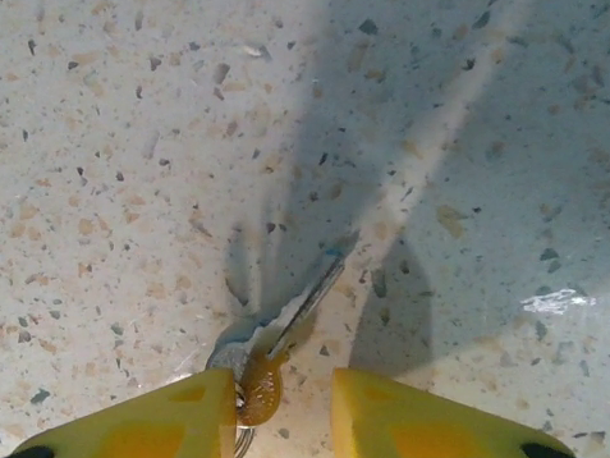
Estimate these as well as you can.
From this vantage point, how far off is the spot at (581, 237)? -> 83 millimeters.
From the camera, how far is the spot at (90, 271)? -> 99 millimeters.
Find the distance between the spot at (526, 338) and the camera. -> 89 millimeters.
